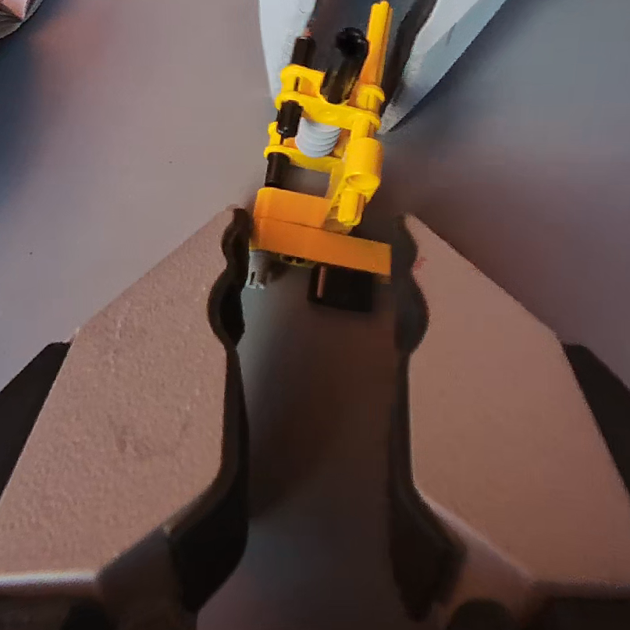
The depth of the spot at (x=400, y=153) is 0.17 metres.
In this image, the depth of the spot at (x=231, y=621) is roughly 0.14 metres.
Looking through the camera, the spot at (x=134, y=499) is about 0.07 metres away.
